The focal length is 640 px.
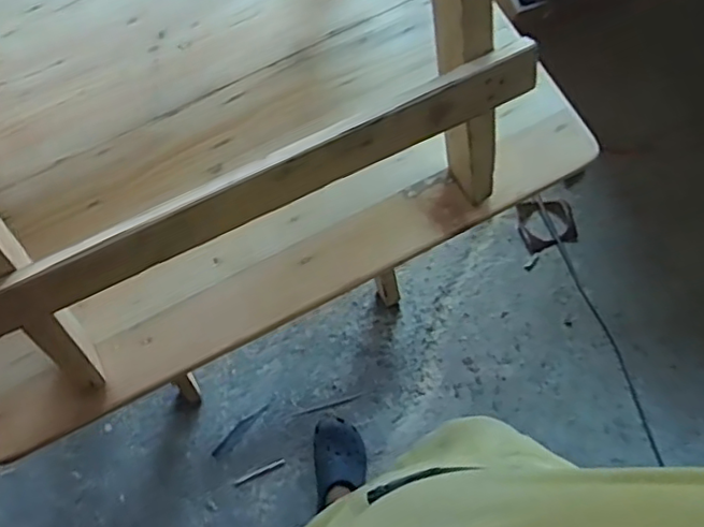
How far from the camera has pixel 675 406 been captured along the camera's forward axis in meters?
1.615

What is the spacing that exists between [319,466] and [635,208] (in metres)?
1.054

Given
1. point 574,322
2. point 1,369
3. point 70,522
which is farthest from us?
point 574,322

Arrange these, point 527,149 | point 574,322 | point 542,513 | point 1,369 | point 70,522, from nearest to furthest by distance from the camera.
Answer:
point 542,513 → point 1,369 → point 527,149 → point 70,522 → point 574,322

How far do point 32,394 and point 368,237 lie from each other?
0.416 m

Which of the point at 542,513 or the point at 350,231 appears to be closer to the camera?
the point at 542,513

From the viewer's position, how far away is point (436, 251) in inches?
62.06

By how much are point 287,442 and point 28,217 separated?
0.899 meters

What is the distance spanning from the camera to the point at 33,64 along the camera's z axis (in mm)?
760

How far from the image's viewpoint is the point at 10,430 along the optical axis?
66.3 centimetres

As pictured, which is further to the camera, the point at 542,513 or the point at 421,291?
the point at 421,291

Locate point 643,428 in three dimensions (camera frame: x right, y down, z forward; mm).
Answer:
(643, 369, 1590)

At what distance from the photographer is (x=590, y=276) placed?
64.54 inches

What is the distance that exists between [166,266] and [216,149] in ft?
0.528

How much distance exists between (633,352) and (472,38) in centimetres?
120.2

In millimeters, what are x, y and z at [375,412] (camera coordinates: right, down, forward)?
(44, 332, 1477)

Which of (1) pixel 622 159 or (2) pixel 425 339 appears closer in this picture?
(2) pixel 425 339

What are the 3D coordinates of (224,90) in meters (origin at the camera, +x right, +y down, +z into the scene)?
(-0.160, -0.215, 0.770)

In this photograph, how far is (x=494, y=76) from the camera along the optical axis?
637mm

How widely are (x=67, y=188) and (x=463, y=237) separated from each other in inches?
41.86

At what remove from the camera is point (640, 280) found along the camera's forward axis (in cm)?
167.6

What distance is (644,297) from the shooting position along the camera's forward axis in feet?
5.448

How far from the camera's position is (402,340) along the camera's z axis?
5.012ft
